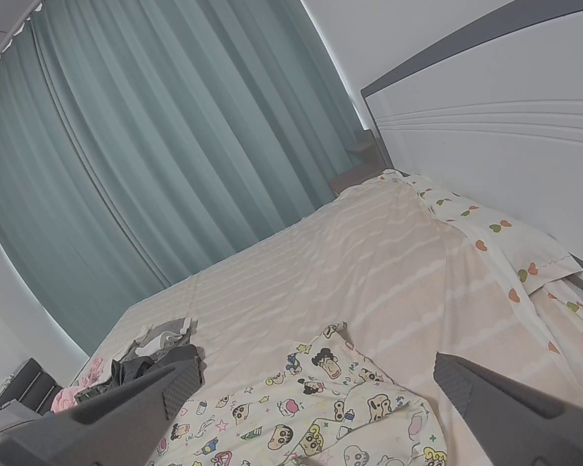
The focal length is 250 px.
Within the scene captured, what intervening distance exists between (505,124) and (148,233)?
1.933 m

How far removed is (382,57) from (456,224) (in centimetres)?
65.4

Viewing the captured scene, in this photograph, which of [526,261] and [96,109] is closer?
[526,261]

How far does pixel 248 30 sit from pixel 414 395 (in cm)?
178.2

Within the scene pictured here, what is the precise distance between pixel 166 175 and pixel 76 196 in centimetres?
77.6

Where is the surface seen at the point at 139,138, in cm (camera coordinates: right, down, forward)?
(-98.1, -60.0, 144.4)

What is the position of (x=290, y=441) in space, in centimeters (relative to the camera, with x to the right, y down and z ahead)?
(-0.7, 34.3, 34.6)

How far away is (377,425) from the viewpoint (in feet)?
0.958

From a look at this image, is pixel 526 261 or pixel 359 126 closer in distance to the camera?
pixel 526 261

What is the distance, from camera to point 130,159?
4.870 feet

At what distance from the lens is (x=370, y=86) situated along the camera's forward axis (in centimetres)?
96.9

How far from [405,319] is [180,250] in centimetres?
165.1

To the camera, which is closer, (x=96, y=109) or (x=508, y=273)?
(x=508, y=273)

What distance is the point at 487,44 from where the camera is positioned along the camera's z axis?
0.967 ft

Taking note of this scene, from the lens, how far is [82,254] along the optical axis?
1.687 metres

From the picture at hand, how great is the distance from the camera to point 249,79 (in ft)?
4.492

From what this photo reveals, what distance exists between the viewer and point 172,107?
1.386 metres

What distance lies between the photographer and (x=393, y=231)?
58.2cm

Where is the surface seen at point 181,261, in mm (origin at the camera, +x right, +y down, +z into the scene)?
(-787, 205, 1746)

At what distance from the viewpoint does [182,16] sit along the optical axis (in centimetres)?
119.7

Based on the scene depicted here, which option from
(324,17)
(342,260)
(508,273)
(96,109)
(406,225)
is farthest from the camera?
(96,109)

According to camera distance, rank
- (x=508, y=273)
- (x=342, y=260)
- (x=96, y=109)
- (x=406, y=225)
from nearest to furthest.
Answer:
(x=508, y=273)
(x=406, y=225)
(x=342, y=260)
(x=96, y=109)

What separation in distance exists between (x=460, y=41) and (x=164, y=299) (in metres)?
1.656
